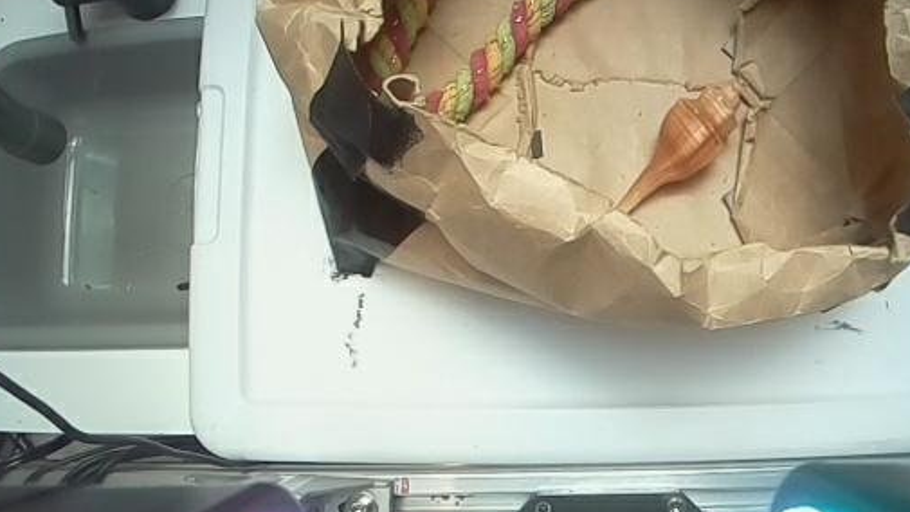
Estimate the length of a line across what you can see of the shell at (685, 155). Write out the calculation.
True size: about 2.6 cm
Edge pixels: (658, 140), (705, 167)
Apparent size = sqrt((705 - 658)^2 + (167 - 140)^2) = 54 px
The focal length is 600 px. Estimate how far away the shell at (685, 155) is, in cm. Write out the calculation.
Depth = focal length * true size / apparent size = 600 * 2.6 / 54 = 28.9 cm
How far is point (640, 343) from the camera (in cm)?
28.6
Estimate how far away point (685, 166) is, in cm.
28.2
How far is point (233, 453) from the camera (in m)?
0.286
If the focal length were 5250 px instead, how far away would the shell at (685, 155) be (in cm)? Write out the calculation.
Depth = focal length * true size / apparent size = 5250 * 2.6 / 54 = 252.8 cm
